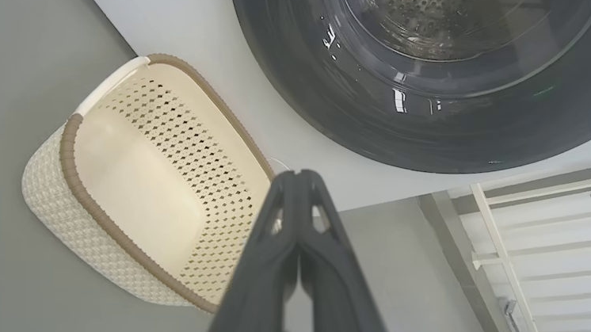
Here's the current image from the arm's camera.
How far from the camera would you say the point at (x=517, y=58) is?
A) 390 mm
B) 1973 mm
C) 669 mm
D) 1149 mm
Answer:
A
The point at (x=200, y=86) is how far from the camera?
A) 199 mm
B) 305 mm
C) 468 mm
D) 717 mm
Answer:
C
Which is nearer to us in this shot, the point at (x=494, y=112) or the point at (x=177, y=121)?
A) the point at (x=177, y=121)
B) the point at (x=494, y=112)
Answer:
B
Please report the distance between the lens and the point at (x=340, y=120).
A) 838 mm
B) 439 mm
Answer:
B
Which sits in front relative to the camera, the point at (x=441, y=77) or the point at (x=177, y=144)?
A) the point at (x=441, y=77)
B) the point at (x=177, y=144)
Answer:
A
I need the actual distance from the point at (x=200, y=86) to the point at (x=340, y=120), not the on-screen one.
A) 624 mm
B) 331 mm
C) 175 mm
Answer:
C
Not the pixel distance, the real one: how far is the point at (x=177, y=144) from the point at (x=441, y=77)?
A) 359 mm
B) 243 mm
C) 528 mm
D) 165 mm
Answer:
A
